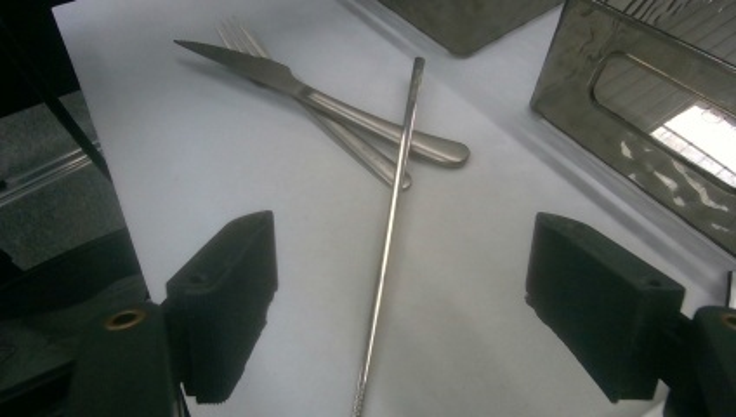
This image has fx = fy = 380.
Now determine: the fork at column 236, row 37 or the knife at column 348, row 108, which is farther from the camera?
The fork, I'd say.
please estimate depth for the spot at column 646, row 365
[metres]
I'd estimate 0.069 metres.
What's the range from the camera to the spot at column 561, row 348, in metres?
The depth is 0.164 metres.
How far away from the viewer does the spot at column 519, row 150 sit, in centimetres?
Estimated at 22.4 centimetres.
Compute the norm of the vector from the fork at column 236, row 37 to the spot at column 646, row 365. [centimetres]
Approximately 33.0 centimetres.
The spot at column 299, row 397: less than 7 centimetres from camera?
nope
